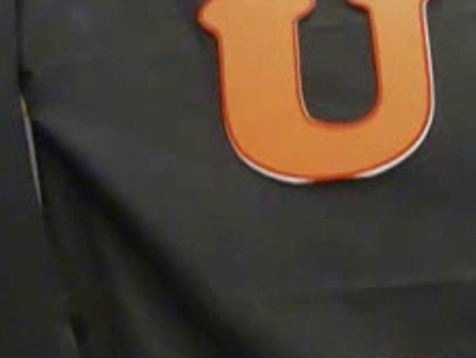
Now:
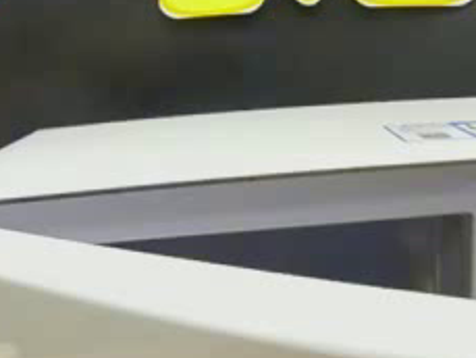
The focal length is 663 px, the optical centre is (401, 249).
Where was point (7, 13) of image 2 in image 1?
[439, 134]
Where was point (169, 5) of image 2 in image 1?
out of view
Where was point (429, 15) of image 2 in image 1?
out of view
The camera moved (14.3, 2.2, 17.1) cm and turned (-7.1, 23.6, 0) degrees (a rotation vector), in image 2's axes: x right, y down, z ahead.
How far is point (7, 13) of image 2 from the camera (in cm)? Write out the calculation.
Same point in image 1: (439, 134)
Lens distortion: too large to triangulate
Depth by eye ≈ 55.7 cm
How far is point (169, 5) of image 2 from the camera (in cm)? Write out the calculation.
Same point in image 1: out of view, so can't triangulate
Depth by eye ≈ 61.7 cm
